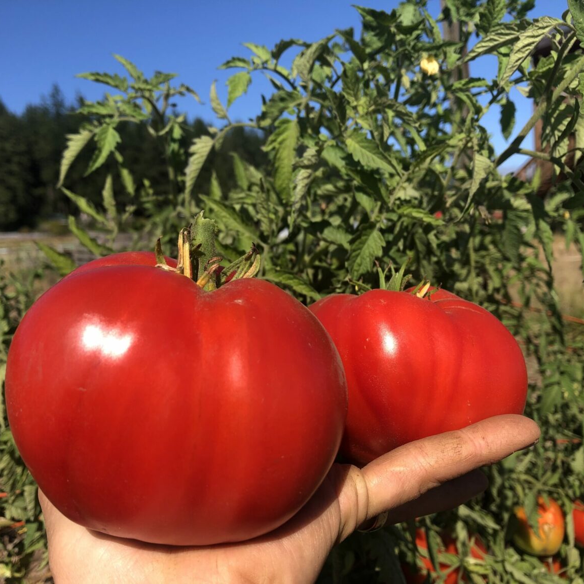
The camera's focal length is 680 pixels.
the ripe red tomato at (174, 403) depth value (centimeters)	25.5
range the dried tomato stem at (206, 256) to the point at (428, 415) (centimeters)	13.4
the point at (107, 305)–the point at (499, 194) distance (centimeters)	27.3
camera proximity the point at (499, 194) vs the point at (474, 458)	point at (474, 458)
camera-to-dried tomato stem at (206, 256) distance (centimeters)	29.5
farther one between the point at (428, 415) and the point at (107, 305)	point at (428, 415)
3D dist the point at (474, 458) to the ripe red tomato at (174, 403) (centimeters)	15.5
